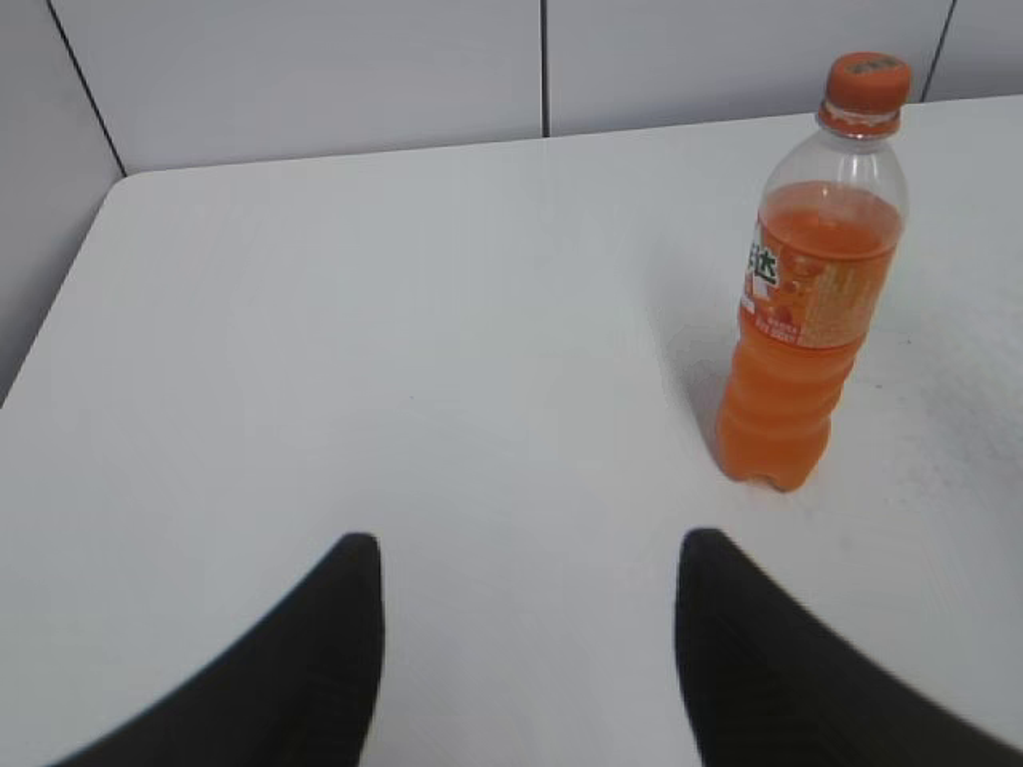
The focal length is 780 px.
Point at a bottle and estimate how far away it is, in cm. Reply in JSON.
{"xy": [808, 306], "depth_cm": 34.8}
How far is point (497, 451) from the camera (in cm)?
45.7
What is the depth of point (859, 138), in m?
0.31
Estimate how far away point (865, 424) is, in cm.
46.2
